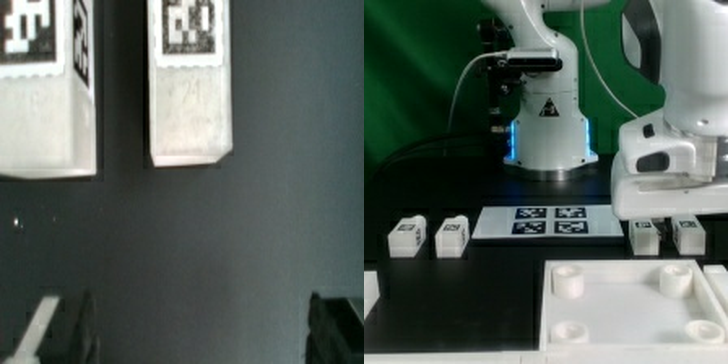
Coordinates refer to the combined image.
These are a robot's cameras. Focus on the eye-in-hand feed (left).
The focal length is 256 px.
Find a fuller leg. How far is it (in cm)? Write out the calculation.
Position in the image: (192, 81)
Edge pixels: (149, 83), (230, 82)
Apparent span = sqrt((230 - 149)^2 + (83 - 82)^2) = 81 px
Real span: about 3.0 cm
Distance = focal length * real span / apparent span = 256 * 3.0 / 81 = 9.5 cm
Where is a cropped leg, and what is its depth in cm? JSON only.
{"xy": [46, 98], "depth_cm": 9.0}
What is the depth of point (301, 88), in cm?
12.9
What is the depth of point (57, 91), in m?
0.090
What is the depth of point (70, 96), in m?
0.092
